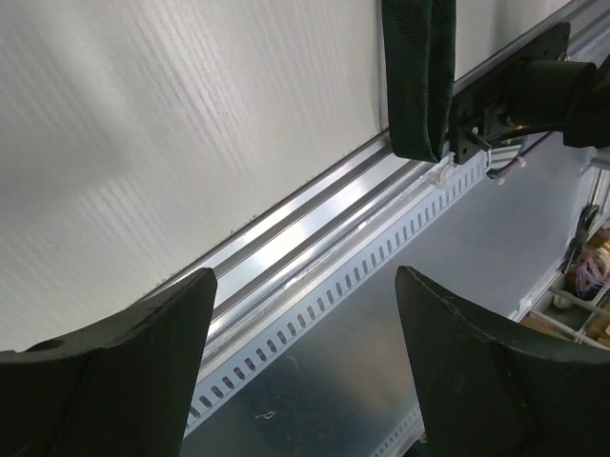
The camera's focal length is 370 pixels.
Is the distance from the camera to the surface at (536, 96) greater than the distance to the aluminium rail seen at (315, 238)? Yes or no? Yes
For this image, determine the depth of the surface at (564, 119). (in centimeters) Roughly 33 centimeters from the viewpoint.
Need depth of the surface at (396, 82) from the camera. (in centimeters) Close to 27 centimeters.
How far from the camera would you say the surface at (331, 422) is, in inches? About 17 inches.
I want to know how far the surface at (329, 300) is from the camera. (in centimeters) Estimated at 34 centimeters.
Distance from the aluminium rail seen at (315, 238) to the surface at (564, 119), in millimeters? Best guess: 250 millimeters.
